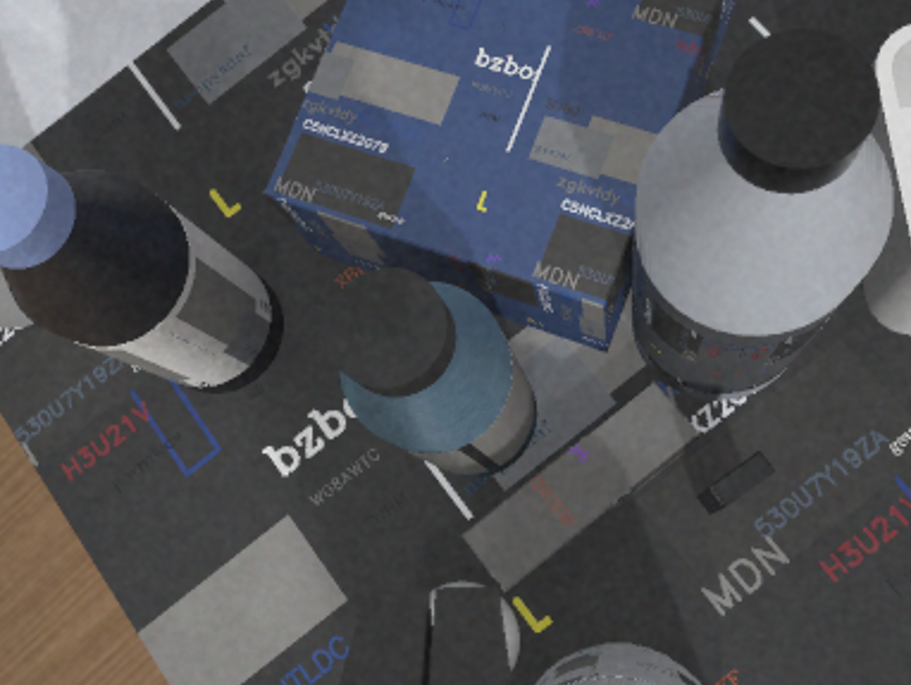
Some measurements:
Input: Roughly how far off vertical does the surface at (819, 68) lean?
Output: about 90°
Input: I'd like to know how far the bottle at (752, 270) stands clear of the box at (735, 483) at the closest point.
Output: about 2.5 centimeters
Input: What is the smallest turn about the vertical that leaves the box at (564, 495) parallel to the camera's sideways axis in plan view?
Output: about 38°
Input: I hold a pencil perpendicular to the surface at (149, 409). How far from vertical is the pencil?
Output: about 0°
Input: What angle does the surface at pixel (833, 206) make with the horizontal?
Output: about 62°
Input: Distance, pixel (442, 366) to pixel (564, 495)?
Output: about 10.8 centimeters
